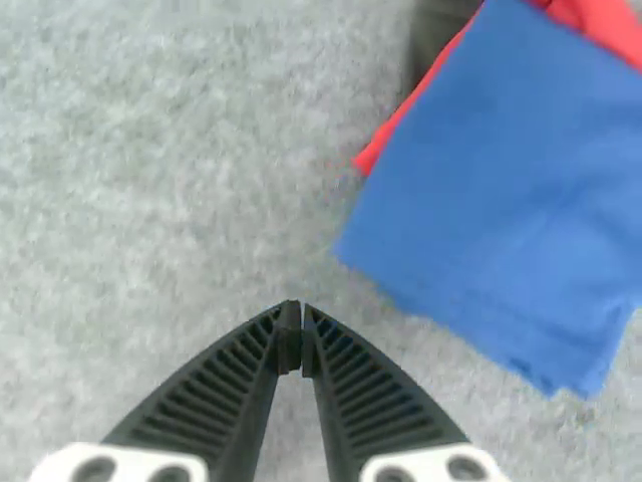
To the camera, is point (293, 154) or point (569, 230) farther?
point (293, 154)

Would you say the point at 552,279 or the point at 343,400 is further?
the point at 552,279

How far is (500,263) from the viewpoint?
219mm

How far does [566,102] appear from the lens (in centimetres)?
21.3

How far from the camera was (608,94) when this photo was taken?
21.2 centimetres

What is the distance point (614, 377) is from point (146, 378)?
299 mm

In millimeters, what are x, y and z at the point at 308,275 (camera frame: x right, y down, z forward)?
(-13, 20, 269)

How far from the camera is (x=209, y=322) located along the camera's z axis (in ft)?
0.875

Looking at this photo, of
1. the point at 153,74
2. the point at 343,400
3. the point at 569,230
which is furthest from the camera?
the point at 153,74

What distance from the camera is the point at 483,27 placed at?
0.213m

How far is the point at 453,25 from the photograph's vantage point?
24.1 cm

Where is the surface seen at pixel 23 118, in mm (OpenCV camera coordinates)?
(-163, -65, 241)

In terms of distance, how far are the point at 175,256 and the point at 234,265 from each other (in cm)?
3.4

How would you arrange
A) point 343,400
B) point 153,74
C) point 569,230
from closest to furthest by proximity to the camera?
point 343,400 → point 569,230 → point 153,74

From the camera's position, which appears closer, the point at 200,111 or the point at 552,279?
the point at 552,279

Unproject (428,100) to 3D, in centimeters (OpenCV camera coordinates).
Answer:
(4.6, -6.7, 21.5)

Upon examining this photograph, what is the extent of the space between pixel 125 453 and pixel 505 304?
190mm

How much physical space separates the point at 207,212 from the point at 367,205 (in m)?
0.096

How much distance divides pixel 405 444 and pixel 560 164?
7.04 inches

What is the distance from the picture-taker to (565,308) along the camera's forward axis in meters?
0.219

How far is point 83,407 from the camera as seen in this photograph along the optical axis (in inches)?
10.47

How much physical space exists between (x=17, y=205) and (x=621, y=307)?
31.4cm

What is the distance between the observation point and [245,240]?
10.31 inches
